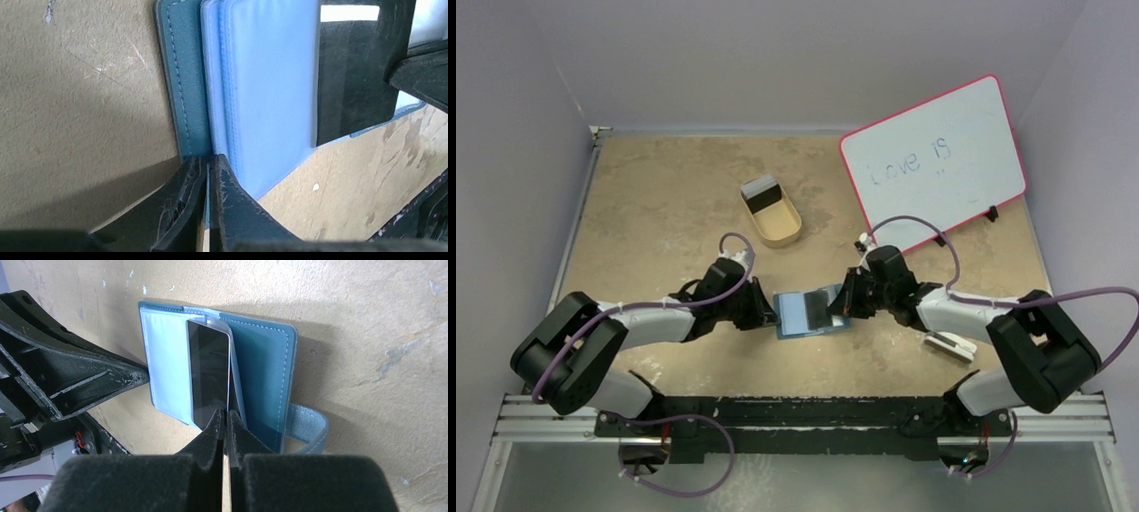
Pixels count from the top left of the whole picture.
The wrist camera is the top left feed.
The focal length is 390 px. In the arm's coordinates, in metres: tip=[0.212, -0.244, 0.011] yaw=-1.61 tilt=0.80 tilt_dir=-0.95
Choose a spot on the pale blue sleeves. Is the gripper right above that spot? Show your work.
Pale blue sleeves: pixel (270, 84)
Spot straight below the gripper: (194, 154)
Offset right in the image ≈ 0.028 m
Offset up in the image ≈ 0.026 m
Image right, in the arm's axes = (cos(yaw), sin(yaw)) = (cos(-1.61), sin(-1.61)) = (-0.039, -0.999)
Image up, in the arm's axes = (-sin(yaw), cos(yaw)) = (0.999, -0.039)
Move = offset right · image right + offset up · image up = 0.028 · (-0.039, -0.999) + 0.026 · (0.999, -0.039) = (0.025, -0.029) m
Goal = tip + move = (0.212, -0.244) + (0.025, -0.029) = (0.237, -0.273) m
Distance to move = √(0.025² + (-0.029)²) = 0.038 m
Lined up (within 0.02 m)? 0.038 ≥ 0.02, so no
